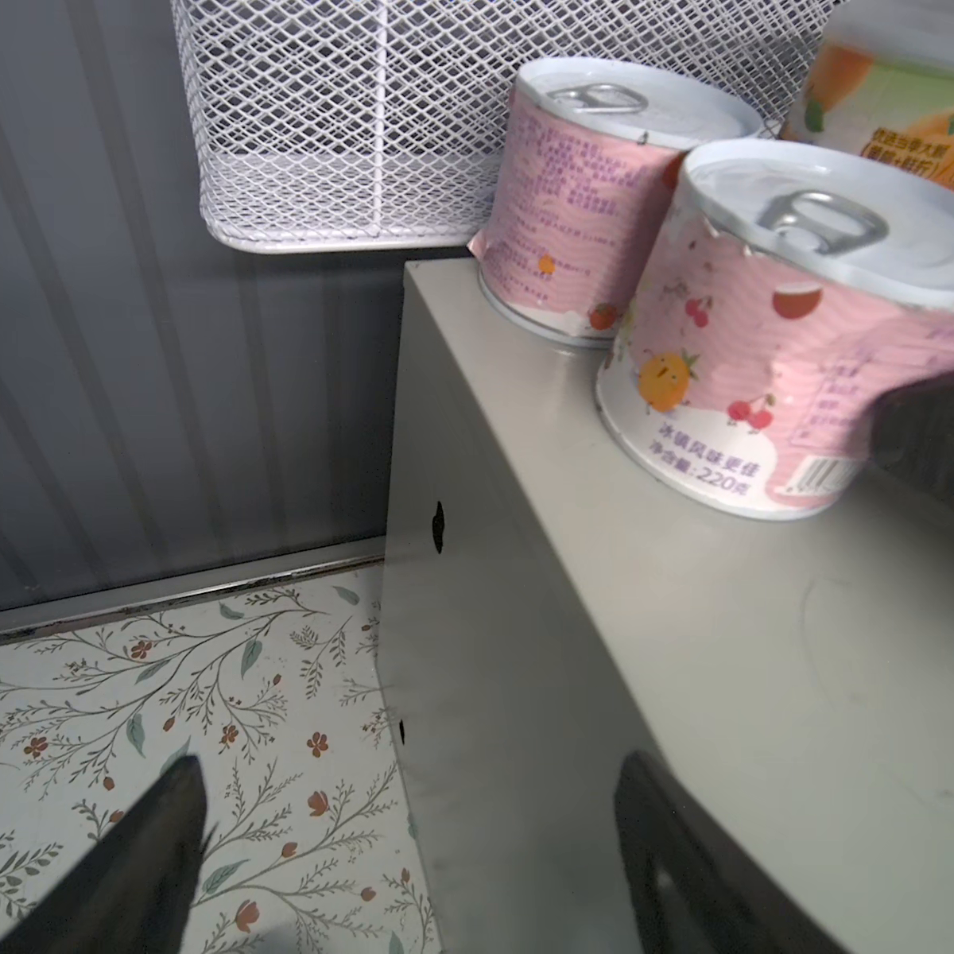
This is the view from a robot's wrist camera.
**Question:** Left or right of the gripper: the pink can located at (831, 283)?
**Answer:** right

**Question:** From the end effector's own viewpoint, up or down to point at the pink can located at (831, 283)?
**Answer:** up

